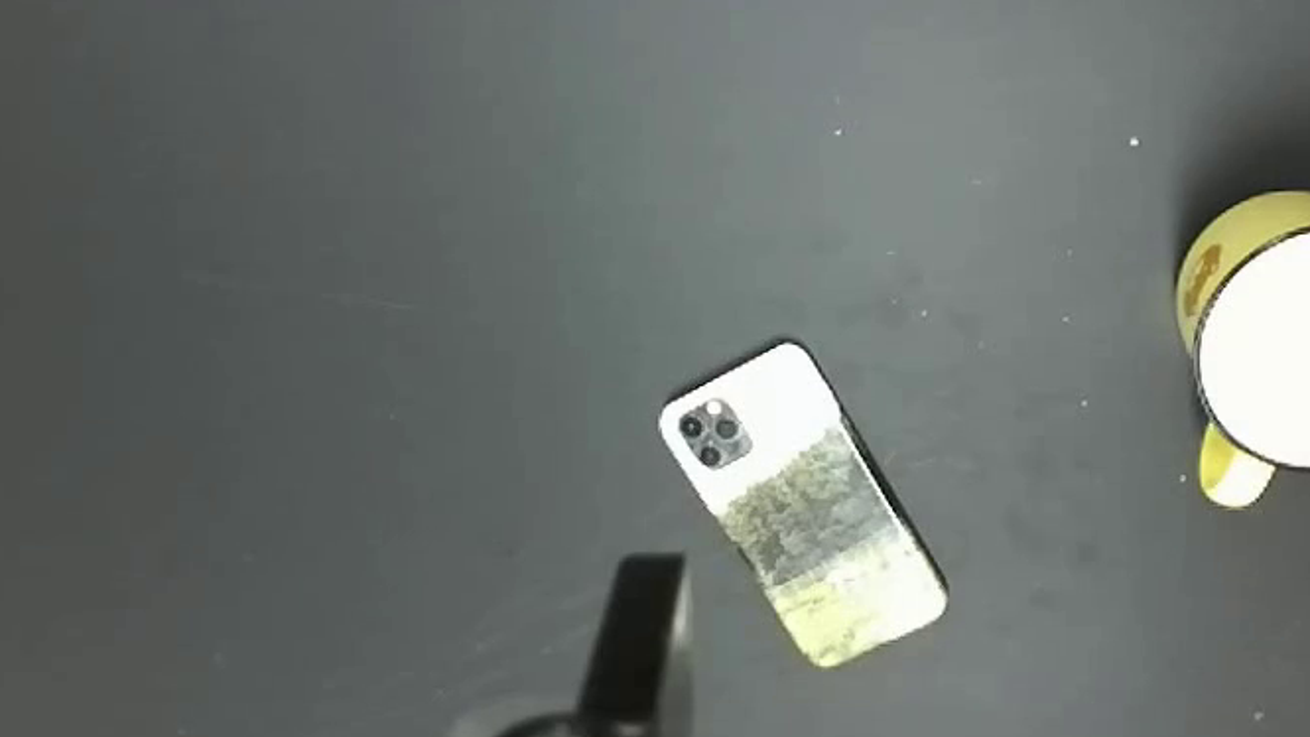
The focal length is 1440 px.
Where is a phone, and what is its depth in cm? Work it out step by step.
Location: (808, 505)
Opposite edges: (723, 372), (882, 645)
Apparent span = sqrt((882 - 723)**2 + (645 - 372)**2) = 316 px
True span ~ 15.0 cm
Distance = focal length * true span / apparent span = 1440 * 15.0 / 316 = 68.4 cm
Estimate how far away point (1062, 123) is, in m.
0.591
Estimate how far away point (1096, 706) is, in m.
0.692
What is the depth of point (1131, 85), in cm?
58.4
